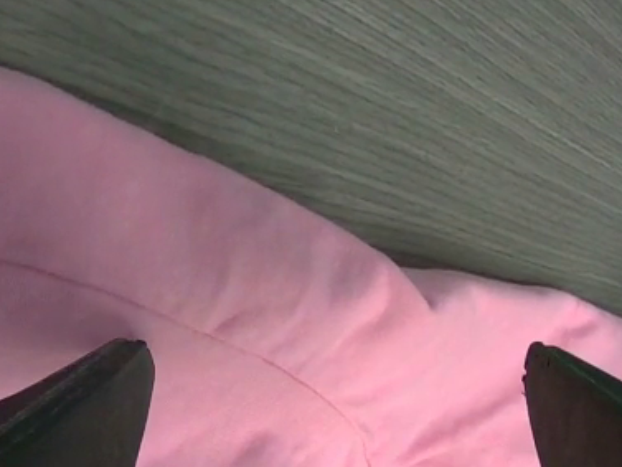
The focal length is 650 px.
### How much further from the lens than the surface at [264, 372] is the surface at [508, 58] in cm? Return JSON.
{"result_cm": 4.3}

### Is the camera more than 12 cm away from the surface at [170, 226]? Return JSON.
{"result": true}

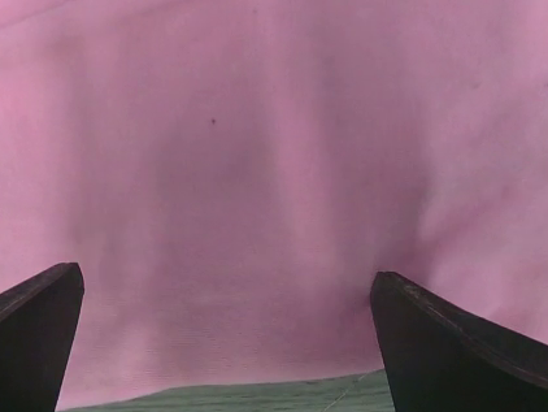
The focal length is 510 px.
### How much further from the lens than the surface at [388, 283] is the surface at [226, 176] in cm? Return JSON.
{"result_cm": 2.3}

### Is the camera more than 30 cm away from the surface at [26, 56]? Return JSON.
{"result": false}

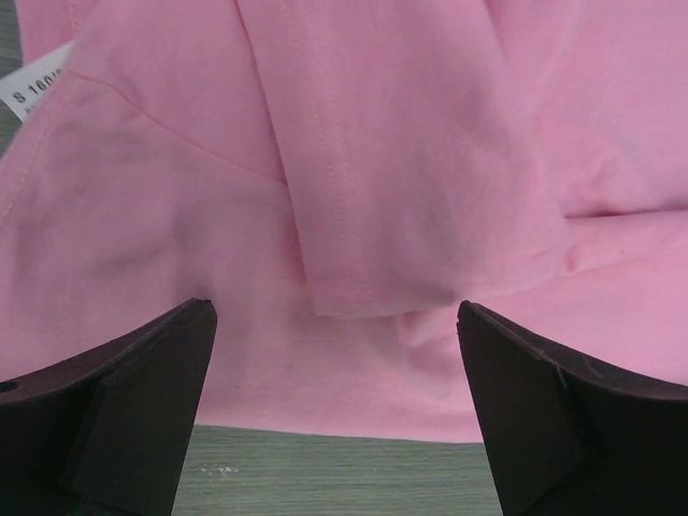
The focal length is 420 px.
### How much further from the lens than the surface at [139, 373] is the surface at [174, 294] in cm? Return JSON.
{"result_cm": 6.2}

### Is the camera more than 20 cm away from the surface at [139, 484]? Return JSON.
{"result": false}

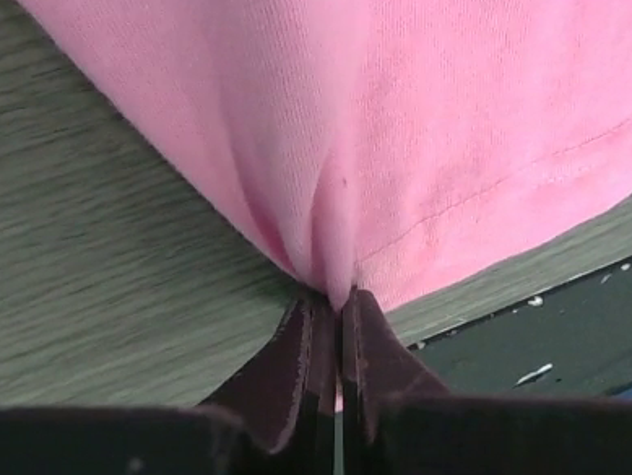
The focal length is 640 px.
### How much further from the lens than the surface at [488, 13] is the surface at [454, 262] in cm? Return JSON.
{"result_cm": 2.9}

### Is the camera more than 4.4 cm away from the surface at [286, 378]? Return JSON.
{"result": true}

